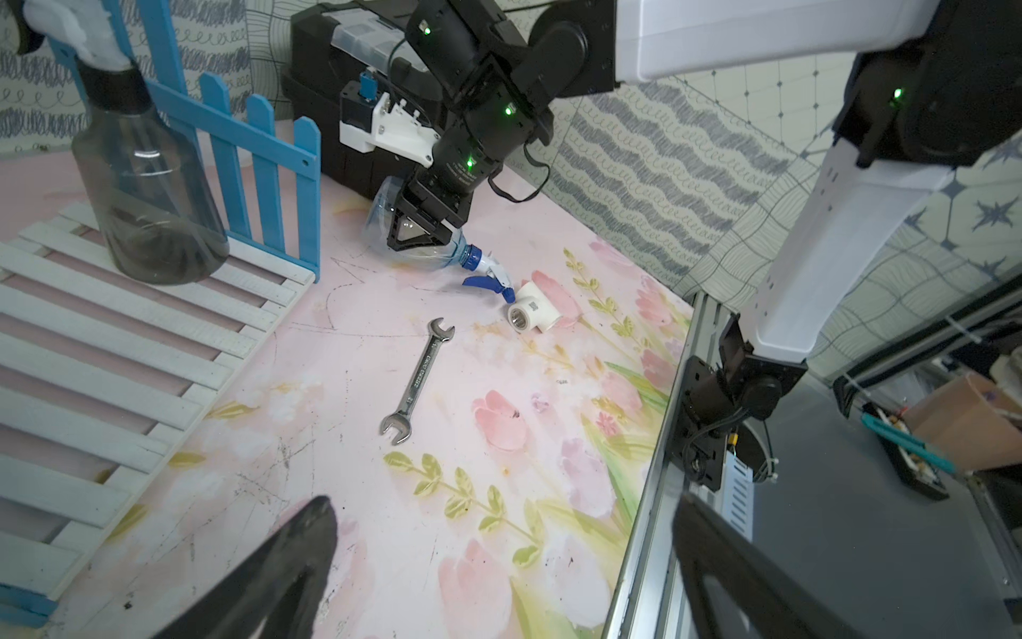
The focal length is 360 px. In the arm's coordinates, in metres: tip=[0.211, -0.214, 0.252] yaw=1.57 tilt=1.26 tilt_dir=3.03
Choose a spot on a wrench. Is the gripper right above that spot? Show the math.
Wrench: at (442, 336)
Where the gripper would land: (402, 623)
Error right in the picture ≈ -0.002 m
Error up in the picture ≈ 0.243 m
Picture right, in the arm's axes = (cos(yaw), sin(yaw)) = (cos(1.57), sin(1.57)) = (0.001, 1.000)
Picture up, in the arm's axes = (-sin(yaw), cos(yaw)) = (-1.000, 0.001)
Move = error right * picture right + error up * picture up = -0.002 * (0.001, 1.000) + 0.243 * (-1.000, 0.001) = (-0.243, -0.002) m
New position = tip + move = (0.211, -0.214) + (-0.243, -0.002) = (-0.032, -0.216) m
Length of the move = sqrt((-0.243)^2 + (-0.002)^2) = 0.243 m
Lined up (within 0.02 m)? 0.243 >= 0.02, so no
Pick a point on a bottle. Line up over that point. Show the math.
Bottle: at (470, 254)
Where the gripper would land: (402, 623)
Error right in the picture ≈ 0.015 m
Error up in the picture ≈ 0.336 m
Picture right, in the arm's axes = (cos(yaw), sin(yaw)) = (cos(1.57), sin(1.57)) = (0.001, 1.000)
Picture up, in the arm's axes = (-sin(yaw), cos(yaw)) = (-1.000, 0.001)
Move = error right * picture right + error up * picture up = 0.015 * (0.001, 1.000) + 0.336 * (-1.000, 0.001) = (-0.336, 0.015) m
New position = tip + move = (0.211, -0.214) + (-0.336, 0.015) = (-0.125, -0.199) m
Length of the move = sqrt((-0.336)^2 + 0.015^2) = 0.336 m
Lined up before the move (within 0.02 m)? 0.336 >= 0.02, so no
